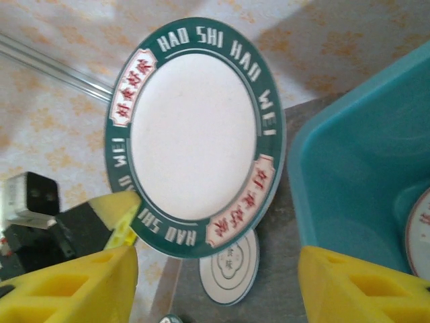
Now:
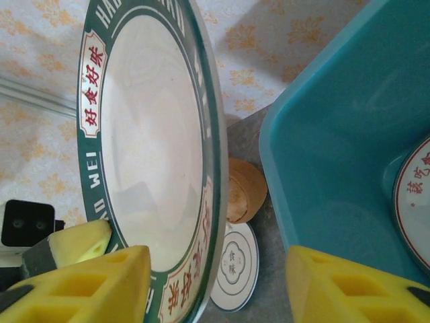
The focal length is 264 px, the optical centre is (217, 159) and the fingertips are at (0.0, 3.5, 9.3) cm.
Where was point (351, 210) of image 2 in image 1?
[360, 228]
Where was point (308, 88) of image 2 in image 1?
[346, 113]
